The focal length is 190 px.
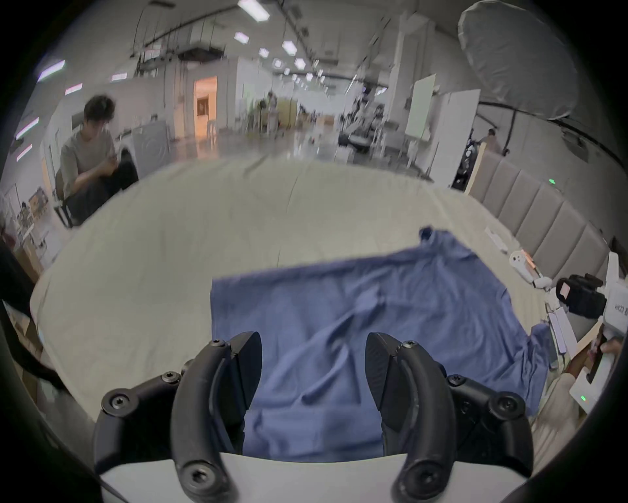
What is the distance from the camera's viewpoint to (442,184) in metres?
2.442

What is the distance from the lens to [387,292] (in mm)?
314

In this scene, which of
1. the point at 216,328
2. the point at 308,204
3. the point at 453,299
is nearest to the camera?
the point at 216,328

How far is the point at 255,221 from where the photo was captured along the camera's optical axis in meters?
0.498

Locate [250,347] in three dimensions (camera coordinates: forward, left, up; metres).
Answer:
(0.095, 0.037, -0.055)

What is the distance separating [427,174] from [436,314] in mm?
3695

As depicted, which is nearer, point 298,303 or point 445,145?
point 298,303

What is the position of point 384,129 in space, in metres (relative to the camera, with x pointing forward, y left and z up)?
(3.280, -1.518, 2.655)

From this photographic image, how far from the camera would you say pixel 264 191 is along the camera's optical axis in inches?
27.06

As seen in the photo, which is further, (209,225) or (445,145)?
(445,145)

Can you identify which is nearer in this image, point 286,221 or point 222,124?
point 286,221

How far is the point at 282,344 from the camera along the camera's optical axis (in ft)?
0.787

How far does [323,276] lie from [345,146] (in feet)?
13.330

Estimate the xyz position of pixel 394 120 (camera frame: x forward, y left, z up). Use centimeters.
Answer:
(421.1, -234.2, 385.6)

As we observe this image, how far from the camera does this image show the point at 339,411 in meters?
0.171

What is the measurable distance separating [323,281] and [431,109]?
425.4 centimetres

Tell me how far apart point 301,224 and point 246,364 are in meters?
0.431

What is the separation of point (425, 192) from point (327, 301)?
87.6 cm

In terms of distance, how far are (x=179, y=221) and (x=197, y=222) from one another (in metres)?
0.081

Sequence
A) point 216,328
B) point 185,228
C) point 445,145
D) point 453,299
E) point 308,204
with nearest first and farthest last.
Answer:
point 216,328 → point 453,299 → point 185,228 → point 308,204 → point 445,145

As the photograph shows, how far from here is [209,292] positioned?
0.301m

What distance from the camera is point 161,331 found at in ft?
0.737

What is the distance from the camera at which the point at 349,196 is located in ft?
2.237
